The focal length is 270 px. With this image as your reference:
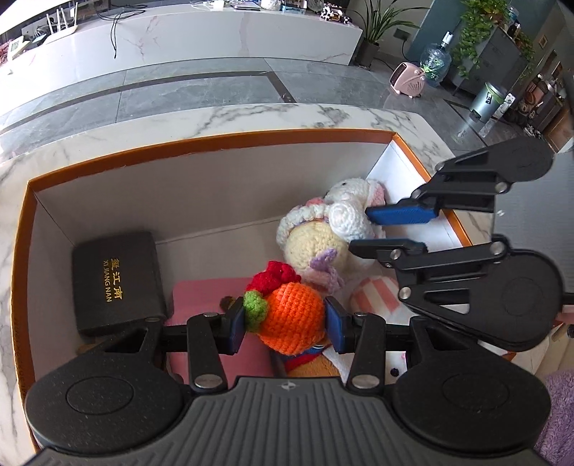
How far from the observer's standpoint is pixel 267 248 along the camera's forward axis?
0.859 ft

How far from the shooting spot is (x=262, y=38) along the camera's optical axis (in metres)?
1.192

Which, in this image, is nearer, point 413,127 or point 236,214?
point 236,214

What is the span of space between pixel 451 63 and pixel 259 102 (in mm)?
2099

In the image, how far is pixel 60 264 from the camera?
148mm

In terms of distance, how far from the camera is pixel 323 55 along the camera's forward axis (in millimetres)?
1414

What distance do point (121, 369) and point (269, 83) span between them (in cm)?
137.8

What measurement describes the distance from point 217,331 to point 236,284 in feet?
0.392

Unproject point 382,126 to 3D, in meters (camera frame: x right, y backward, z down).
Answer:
(0.173, -0.441, -0.211)

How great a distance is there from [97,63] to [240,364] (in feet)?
5.119

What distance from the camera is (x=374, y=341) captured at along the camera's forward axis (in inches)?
3.18

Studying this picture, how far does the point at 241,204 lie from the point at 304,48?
5.229 feet

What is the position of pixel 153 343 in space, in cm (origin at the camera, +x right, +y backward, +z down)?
(-4.2, -7.3, 3.2)

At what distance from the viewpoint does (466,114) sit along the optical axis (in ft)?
6.102

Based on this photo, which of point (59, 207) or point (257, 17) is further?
point (257, 17)

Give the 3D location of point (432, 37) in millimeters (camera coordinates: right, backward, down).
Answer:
(1278, -1601, -1811)

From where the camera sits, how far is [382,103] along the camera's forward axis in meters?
1.373

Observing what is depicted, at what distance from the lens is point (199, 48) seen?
1116 millimetres

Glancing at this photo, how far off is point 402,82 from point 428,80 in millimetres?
768

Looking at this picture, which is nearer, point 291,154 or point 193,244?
point 291,154

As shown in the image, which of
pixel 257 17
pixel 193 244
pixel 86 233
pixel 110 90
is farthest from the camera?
pixel 257 17

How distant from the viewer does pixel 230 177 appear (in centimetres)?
20.1

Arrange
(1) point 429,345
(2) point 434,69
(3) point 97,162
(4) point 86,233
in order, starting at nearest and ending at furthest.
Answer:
(1) point 429,345, (3) point 97,162, (4) point 86,233, (2) point 434,69
